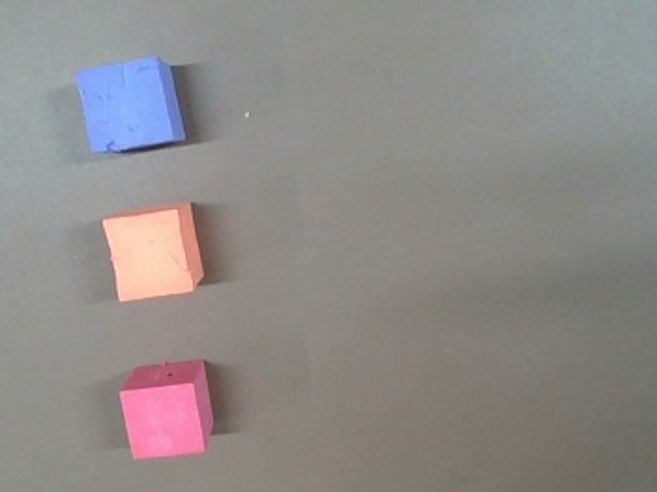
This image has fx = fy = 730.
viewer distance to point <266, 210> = 59.6 cm
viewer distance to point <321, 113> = 58.6 cm
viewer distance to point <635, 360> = 62.6 cm
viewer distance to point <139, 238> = 53.3 cm
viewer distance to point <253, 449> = 62.5 cm
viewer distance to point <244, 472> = 62.7 cm
